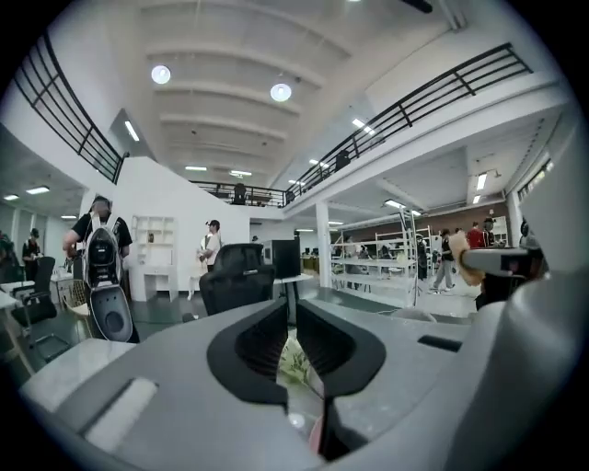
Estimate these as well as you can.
Operator: Is point 357,169 nearer to the point the photo was taken from than point 399,288?
[1] Yes
[2] No
Robot: 2
Operator: Depth estimate for point 286,228, please.
[1] 40.2 feet
[2] 20.3 feet
Robot: 2
Operator: What is the depth value of point 233,231?
[1] 15.5 feet
[2] 7.5 feet
[3] 10.8 feet
[4] 5.2 feet
Robot: 3
Operator: Estimate the camera's range to point 278,253.
[1] 5.4 feet
[2] 10.7 feet
Robot: 1
